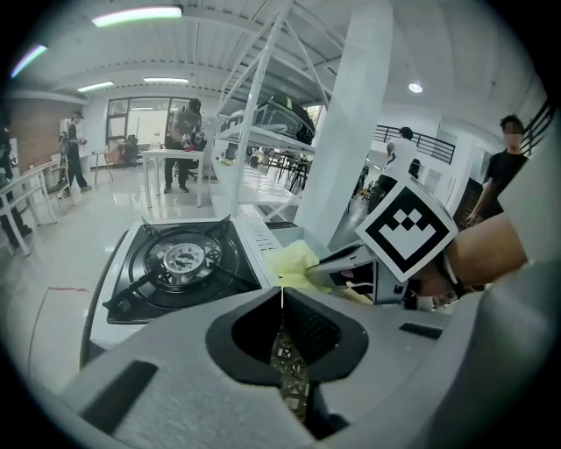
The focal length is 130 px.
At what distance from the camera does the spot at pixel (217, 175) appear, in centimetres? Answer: 127.7
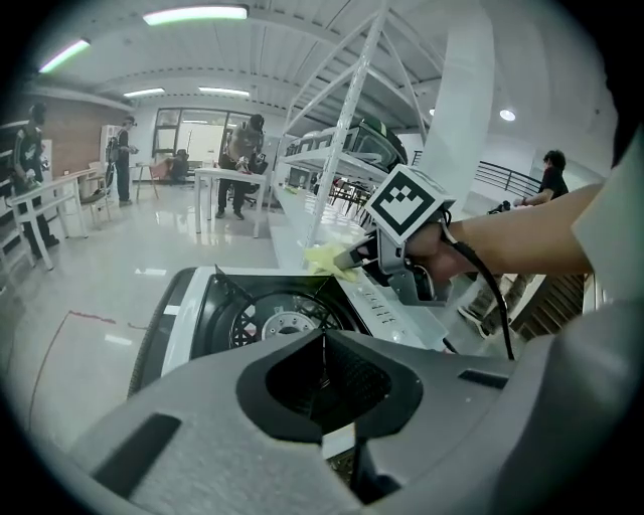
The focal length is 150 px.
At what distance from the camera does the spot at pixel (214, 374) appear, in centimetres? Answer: 4.6
